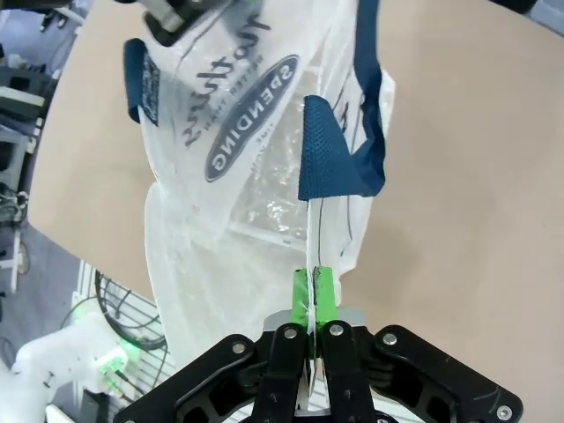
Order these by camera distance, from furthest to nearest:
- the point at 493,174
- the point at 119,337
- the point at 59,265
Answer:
1. the point at 59,265
2. the point at 119,337
3. the point at 493,174

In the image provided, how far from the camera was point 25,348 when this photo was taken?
0.455 m

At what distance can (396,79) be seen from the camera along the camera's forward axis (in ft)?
1.187

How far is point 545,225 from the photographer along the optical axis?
321 mm

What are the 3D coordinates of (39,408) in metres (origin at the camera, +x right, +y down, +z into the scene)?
(-0.462, 0.361, 0.395)

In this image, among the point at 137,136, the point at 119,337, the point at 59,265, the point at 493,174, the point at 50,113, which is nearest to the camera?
the point at 493,174

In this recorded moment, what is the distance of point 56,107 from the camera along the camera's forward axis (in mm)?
522

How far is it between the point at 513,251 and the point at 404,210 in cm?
16.2

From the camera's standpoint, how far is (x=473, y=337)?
34.9 cm

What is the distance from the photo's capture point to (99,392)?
0.610m

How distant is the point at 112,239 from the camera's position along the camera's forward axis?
48.5 centimetres

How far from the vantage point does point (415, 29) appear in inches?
13.71

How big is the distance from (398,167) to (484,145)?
0.395 feet

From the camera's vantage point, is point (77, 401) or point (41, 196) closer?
point (41, 196)

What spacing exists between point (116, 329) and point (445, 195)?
0.719m

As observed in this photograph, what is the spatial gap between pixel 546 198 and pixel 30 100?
2639 mm

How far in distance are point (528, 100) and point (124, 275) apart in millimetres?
670

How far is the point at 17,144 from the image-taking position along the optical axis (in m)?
1.667

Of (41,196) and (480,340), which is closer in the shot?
(480,340)

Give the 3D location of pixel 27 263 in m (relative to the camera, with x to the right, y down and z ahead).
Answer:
(-1.888, 0.341, 1.811)

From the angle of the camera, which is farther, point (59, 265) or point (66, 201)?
point (59, 265)

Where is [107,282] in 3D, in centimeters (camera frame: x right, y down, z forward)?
(-41.1, 15.2, 66.4)

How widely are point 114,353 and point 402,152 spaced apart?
71.3cm
